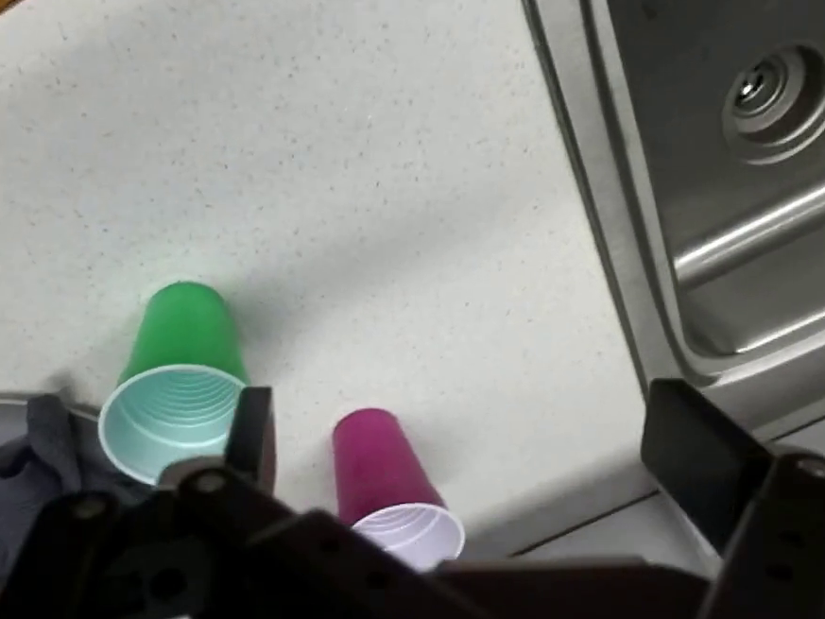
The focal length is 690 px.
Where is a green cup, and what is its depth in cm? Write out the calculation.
Position in the image: (170, 404)
Endpoints: (140, 480), (221, 296)
Span in pixels = sqrt((221 - 140)**2 + (480 - 296)**2) = 201 px
True span ~ 13.1 cm
Depth = focal length * true span / span in pixels = 690 * 13.1 / 201 = 45.0 cm
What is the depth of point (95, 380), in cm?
50.2
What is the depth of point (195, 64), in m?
0.390
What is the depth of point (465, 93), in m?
0.425
